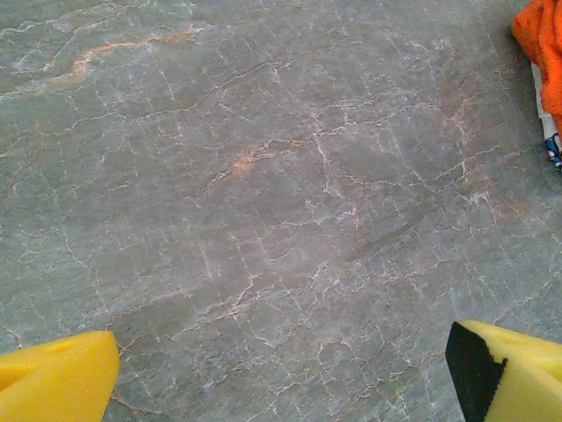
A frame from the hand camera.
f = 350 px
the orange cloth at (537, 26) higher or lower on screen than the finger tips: higher
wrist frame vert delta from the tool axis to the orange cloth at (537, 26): up: 0.089m
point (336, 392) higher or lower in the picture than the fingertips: lower
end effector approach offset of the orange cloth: 0.331m
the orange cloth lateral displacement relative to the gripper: right: 0.259m
